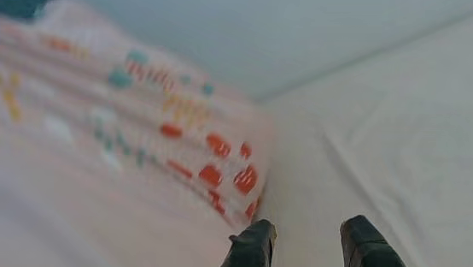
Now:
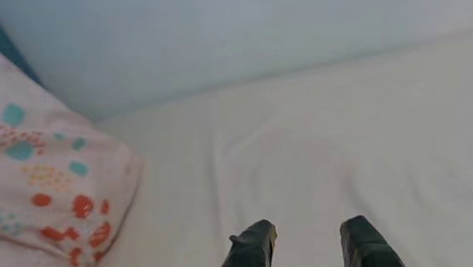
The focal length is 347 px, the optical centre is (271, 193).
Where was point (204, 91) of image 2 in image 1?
[282, 96]
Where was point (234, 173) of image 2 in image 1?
[360, 163]
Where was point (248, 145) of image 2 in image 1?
[362, 134]
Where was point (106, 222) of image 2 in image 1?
hidden
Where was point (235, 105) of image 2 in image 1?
[323, 101]
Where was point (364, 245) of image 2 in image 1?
on the gripper
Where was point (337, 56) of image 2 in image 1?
[413, 34]
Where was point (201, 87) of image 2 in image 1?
[277, 92]
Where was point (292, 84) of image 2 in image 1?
[377, 69]
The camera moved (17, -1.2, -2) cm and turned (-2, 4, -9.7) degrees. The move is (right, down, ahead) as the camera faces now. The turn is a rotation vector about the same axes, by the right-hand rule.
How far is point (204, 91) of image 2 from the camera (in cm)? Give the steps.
In image 1: (282, 96)
Lens distortion: small
With the camera's turn undone = (282, 96) rotated by (2, -4, 9.7) degrees = (275, 84)
Shift in x = 275 - 204 = 71 px
Pixels from centre = 275 - 271 = 4 px
Depth = (focal length · move right - pixels from centre · move ahead) / shift = (347 · 17 - 4 · (-2)) / 71 = (5899 - (-8)) / 71 = 5907 / 71 = 83.2 cm
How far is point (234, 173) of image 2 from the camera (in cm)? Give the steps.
In image 1: (360, 163)
Lens distortion: small
With the camera's turn undone = (360, 163) rotated by (2, -4, 9.7) degrees = (340, 165)
Shift in x = 340 - 234 = 106 px
Pixels from centre = 340 - 271 = 69 px
Depth = (focal length · move right - pixels from centre · move ahead) / shift = (347 · 17 - 69 · (-2)) / 106 = (5899 - (-138)) / 106 = 6037 / 106 = 57.0 cm
